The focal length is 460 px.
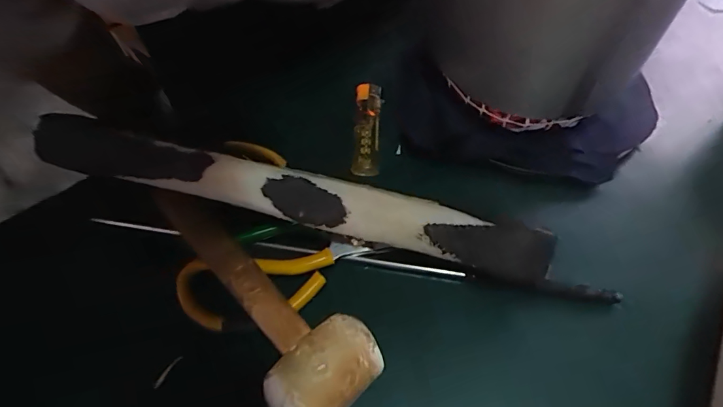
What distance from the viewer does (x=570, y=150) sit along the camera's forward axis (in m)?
0.349

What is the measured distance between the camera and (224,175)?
27.8 centimetres

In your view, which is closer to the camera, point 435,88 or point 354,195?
point 354,195

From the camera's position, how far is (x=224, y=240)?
28.4 cm

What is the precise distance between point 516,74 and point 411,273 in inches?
6.40

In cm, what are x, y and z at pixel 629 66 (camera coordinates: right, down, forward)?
(18.4, -9.4, 31.4)

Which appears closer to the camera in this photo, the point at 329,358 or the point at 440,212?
the point at 329,358

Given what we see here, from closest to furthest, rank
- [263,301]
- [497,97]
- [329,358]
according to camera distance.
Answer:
[329,358] < [263,301] < [497,97]

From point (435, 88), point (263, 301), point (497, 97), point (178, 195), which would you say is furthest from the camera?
point (435, 88)

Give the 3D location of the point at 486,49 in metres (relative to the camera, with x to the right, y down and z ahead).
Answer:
(0.092, -0.114, 0.341)

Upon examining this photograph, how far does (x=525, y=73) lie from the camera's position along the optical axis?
332mm

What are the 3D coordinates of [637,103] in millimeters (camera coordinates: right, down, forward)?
(226, -82, 376)

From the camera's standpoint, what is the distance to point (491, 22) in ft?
1.113

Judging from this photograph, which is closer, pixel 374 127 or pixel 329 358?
pixel 329 358

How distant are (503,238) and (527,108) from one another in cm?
10.8

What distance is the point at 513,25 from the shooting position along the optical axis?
333 millimetres

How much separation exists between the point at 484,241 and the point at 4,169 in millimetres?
369

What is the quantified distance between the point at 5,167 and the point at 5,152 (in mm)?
16

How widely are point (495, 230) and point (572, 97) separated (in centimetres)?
12.2

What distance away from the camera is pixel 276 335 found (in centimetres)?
25.7

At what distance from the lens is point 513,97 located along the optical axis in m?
0.334

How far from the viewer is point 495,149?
0.349 metres

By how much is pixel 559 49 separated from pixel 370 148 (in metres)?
0.152
